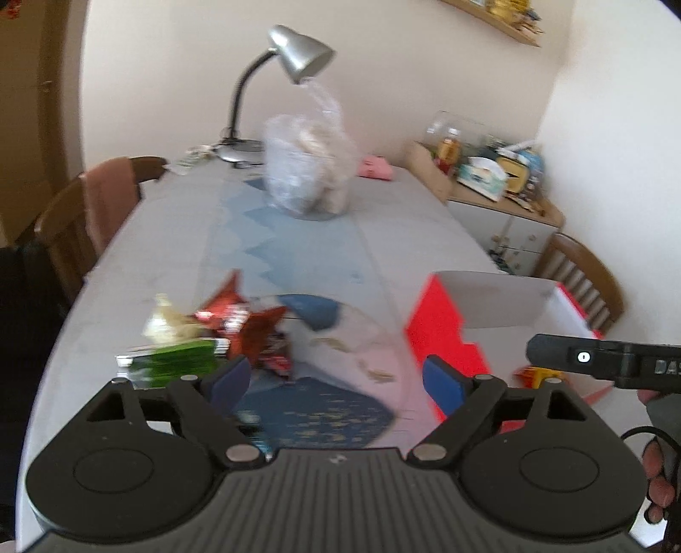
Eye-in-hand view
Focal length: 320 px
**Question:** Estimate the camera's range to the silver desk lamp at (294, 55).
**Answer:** Around 617 mm

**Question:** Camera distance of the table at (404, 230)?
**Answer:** Around 698 mm

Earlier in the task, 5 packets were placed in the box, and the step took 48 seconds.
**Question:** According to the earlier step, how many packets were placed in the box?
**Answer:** According to the earlier step, 5 packets were placed in the box.

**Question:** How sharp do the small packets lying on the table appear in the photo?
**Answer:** Somewhat blurred

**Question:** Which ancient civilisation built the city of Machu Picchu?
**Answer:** Machu Picchu was built by the Inca civilisation.

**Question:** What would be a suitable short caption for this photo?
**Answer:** Gripper above a cluttered table

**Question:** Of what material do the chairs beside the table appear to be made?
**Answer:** Wood

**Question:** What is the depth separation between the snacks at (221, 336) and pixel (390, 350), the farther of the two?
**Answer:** Around 98 mm

